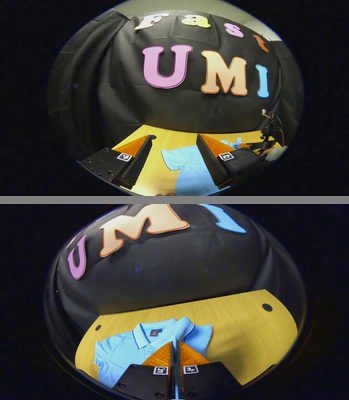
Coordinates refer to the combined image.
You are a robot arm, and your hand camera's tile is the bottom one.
Q: Say the depth of the spot at [229, 270]. Reply in plain English.
A: 10.5 in from the camera.
Q: Report the depth value at the light blue polo shirt located at [123, 348]. Reply in plain English.
A: 8.4 in from the camera.
Q: Straight-line distance, the spot at [207, 330] to the light blue polo shirt located at [123, 348]? Reply in plain English.
A: It comes to 10.7 in.
Q: Would you say the black cloth wall located at [169, 274] lies more than 5.6 in from where the camera is? Return a boolean.
A: True
Q: Is the wooden table located at [245, 326] nearer to the camera than the spot at [152, 292], or the other way round? Reply in plain English.
A: I'd say the wooden table located at [245, 326].
Q: Between the spot at [227, 327] and the spot at [121, 327], which is at greater depth? Reply in plain English.
A: It would be the spot at [121, 327].
Q: How far off is the spot at [109, 261] from whoever took this picture? Reply in plain English.
A: I'd estimate 8.9 in.
